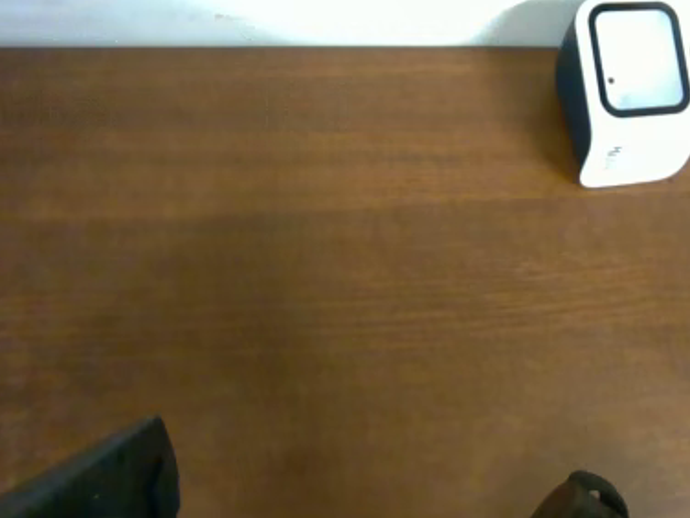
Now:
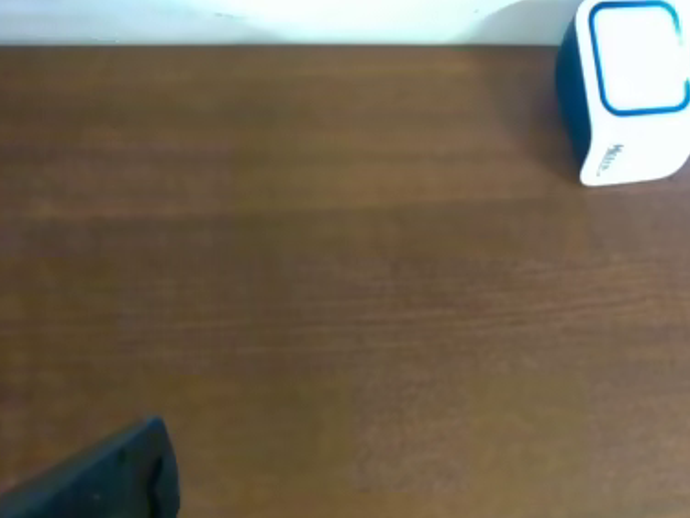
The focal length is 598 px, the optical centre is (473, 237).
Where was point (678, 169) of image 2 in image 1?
[677, 171]
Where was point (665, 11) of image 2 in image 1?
[664, 14]
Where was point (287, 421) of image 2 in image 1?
[287, 423]
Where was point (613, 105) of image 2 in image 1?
[614, 106]
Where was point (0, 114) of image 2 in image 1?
[1, 116]
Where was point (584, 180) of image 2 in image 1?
[584, 182]
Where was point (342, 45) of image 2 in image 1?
[342, 46]
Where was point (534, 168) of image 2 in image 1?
[535, 169]
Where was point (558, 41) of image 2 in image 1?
[559, 43]
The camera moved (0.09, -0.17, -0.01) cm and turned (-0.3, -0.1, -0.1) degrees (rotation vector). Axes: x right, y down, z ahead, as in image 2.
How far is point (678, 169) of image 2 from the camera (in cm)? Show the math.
In image 1: (677, 171)
Lens distortion: small
Corrected for the turn = (677, 171) rotated by (0.3, 0.1, 0.1) degrees = (678, 168)
Disparity in y = 168 - 169 = -1 px, too small to triangulate
Depth by eye ~ 50.5 cm
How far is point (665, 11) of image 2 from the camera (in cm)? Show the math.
In image 1: (664, 14)
Lens distortion: small
Corrected for the turn = (664, 14) rotated by (0.3, 0.1, 0.1) degrees = (666, 11)
Disparity in x = 666 - 665 = 1 px, too small to triangulate
Depth by eye ~ 45.6 cm
